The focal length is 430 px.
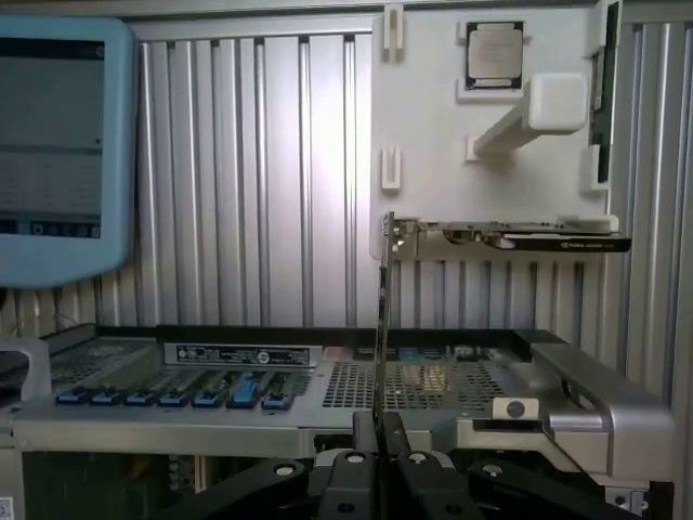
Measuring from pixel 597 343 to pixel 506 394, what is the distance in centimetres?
16.8

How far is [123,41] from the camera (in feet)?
1.131

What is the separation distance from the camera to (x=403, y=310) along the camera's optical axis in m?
0.382

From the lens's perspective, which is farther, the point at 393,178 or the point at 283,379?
the point at 393,178

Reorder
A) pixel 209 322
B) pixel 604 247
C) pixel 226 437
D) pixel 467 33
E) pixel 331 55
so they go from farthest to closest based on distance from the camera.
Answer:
pixel 209 322
pixel 331 55
pixel 467 33
pixel 604 247
pixel 226 437

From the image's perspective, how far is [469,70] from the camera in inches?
13.33

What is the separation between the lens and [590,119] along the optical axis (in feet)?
1.140

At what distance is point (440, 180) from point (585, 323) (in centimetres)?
18.0

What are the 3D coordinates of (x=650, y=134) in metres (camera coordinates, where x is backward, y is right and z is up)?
(-0.354, 0.256, 0.109)

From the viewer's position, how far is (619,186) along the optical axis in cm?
36.0

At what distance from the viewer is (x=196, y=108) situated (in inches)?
14.75

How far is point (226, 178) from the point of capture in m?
0.378

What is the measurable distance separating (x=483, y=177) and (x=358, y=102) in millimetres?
124

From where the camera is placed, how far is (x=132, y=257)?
390 mm

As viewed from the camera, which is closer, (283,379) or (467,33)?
(283,379)

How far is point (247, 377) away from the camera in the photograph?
297 millimetres

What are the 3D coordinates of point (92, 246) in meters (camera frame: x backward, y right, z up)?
(-0.359, -0.215, 0.016)

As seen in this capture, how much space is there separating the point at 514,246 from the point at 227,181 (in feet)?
0.804

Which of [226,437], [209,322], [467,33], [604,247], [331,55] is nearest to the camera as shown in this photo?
[226,437]

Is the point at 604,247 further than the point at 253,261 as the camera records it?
No

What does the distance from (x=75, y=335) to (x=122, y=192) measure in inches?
5.14

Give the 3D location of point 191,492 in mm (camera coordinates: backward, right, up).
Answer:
(-393, -144, -212)

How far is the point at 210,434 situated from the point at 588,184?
331mm
